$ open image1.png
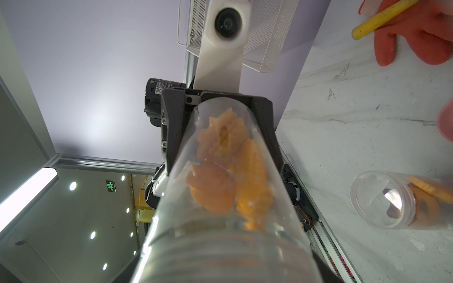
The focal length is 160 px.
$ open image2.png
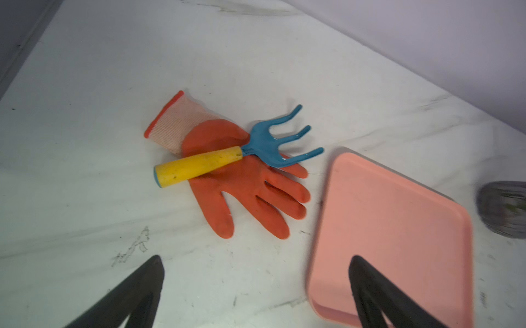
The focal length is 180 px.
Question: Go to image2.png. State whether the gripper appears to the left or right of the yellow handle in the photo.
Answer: right

